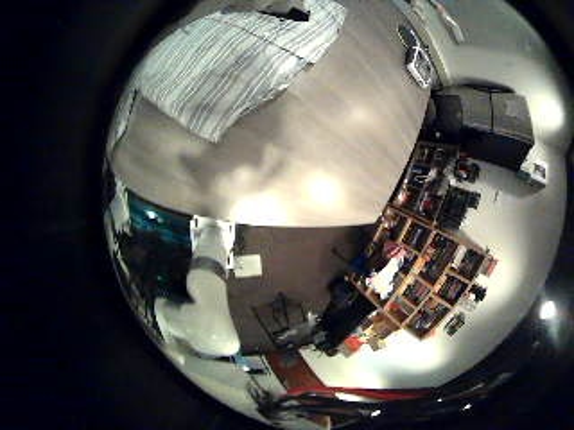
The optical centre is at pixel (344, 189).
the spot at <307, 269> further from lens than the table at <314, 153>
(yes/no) Yes
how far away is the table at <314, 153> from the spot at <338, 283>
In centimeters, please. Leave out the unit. 217.9
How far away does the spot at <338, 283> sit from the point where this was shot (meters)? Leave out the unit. 1.832
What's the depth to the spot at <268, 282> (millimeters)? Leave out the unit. 1189
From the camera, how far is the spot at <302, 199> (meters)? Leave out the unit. 0.335
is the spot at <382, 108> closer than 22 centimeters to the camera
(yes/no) No
